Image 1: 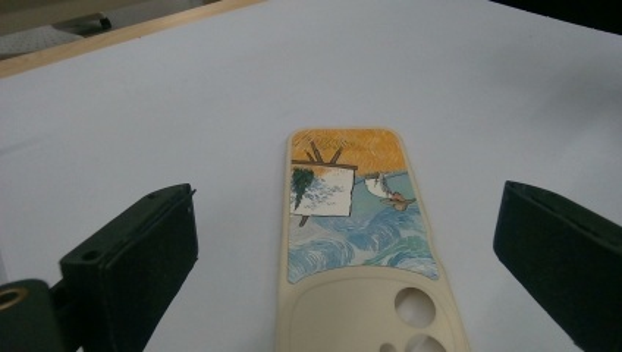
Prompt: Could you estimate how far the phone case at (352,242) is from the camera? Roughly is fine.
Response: It's 0.16 meters away.

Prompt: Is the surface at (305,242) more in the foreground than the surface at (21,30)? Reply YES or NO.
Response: YES

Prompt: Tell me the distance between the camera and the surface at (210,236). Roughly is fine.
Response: 0.18 meters.

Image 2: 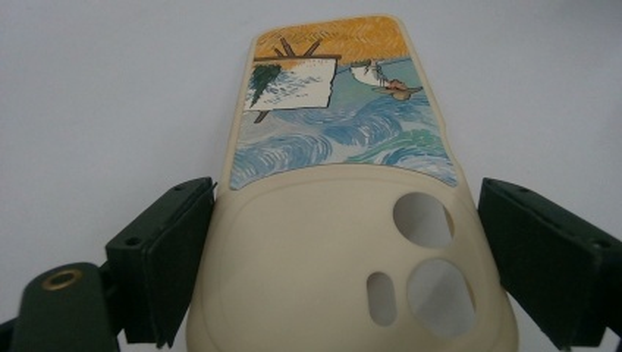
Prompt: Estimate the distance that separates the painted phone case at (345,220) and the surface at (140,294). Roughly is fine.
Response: Best guess: 0.05 meters.

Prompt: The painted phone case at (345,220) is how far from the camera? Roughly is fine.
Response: It's roughly 0.08 meters from the lens.

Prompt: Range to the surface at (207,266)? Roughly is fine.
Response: The camera is 0.08 meters from the surface at (207,266).

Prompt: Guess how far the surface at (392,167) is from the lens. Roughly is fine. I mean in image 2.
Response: 0.09 meters.

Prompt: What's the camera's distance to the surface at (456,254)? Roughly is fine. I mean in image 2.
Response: Depth: 0.08 meters.

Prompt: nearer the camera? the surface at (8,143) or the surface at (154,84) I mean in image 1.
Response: It looks like the surface at (8,143) is nearer.

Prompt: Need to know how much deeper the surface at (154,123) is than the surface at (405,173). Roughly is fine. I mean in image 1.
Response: 0.05 meters behind.

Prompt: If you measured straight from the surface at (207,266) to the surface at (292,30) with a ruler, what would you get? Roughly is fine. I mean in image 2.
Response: My estimate is 0.14 meters.

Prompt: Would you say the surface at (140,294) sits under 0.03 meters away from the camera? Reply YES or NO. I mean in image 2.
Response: NO

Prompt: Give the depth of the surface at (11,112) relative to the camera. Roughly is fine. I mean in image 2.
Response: Roughly 0.17 meters from the viewpoint.

